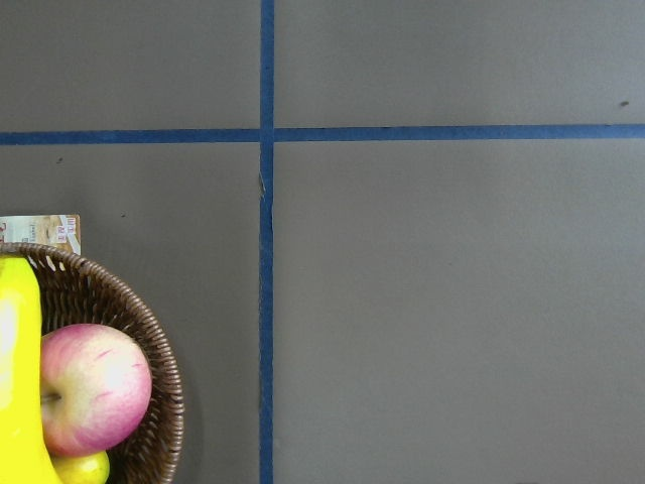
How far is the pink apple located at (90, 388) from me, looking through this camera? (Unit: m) 0.272 m
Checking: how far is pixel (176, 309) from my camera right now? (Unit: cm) 35.3 cm
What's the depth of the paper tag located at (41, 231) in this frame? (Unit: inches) 13.8 in
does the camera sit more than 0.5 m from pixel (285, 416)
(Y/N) N
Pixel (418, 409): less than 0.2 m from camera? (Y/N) N
